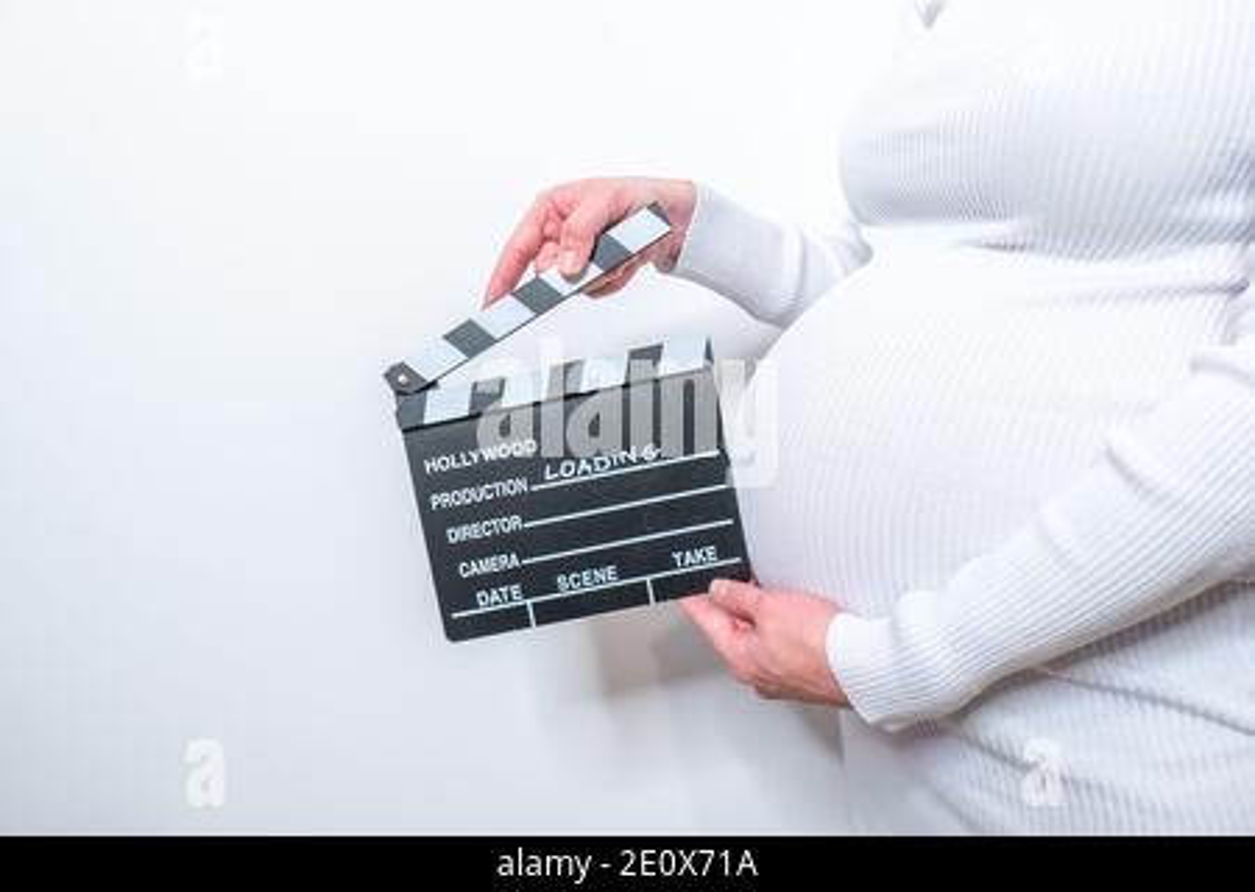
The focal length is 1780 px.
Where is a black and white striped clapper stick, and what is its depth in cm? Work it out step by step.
Location: (528, 302)
Edge pixels: (394, 388), (665, 218)
Size in the image = sqrt((665 - 394)**2 + (388 - 218)**2) = 320 px
Real size ~ 18.0 cm
Depth = focal length * real size / size in the image = 1780 * 18.0 / 320 = 100.1 cm
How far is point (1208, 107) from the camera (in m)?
0.870
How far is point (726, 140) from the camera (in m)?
1.193
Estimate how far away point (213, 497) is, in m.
1.224
